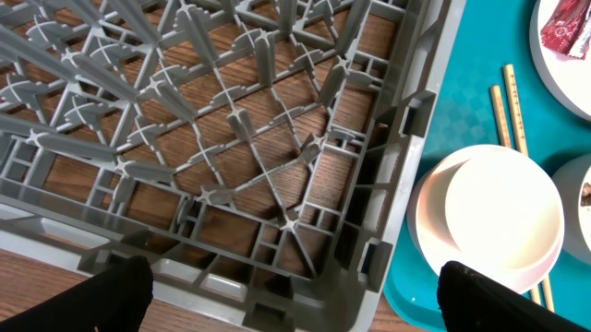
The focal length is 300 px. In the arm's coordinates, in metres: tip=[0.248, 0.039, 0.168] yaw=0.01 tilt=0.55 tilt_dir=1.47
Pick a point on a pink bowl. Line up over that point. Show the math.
Pink bowl: at (489, 217)
Where the gripper would land: (281, 224)
Offset right in the image ≈ 0.131 m
Offset up in the image ≈ 0.012 m
Image right, in the arm's axes = (cos(yaw), sin(yaw)) = (cos(0.01), sin(0.01)) = (1.000, 0.010)
Image up, in the arm's axes = (-sin(yaw), cos(yaw)) = (-0.010, 1.000)
Move = offset right × image right + offset up × image up = 0.131 × (1.000, 0.010) + 0.012 × (-0.010, 1.000) = (0.131, 0.013) m
New position = tip + move = (0.248, 0.039) + (0.131, 0.013) = (0.379, 0.052) m
Distance to move = √(0.131² + 0.013²) = 0.132 m
Lined up already (within 0.02 m)? 0.132 ≥ 0.02, so no
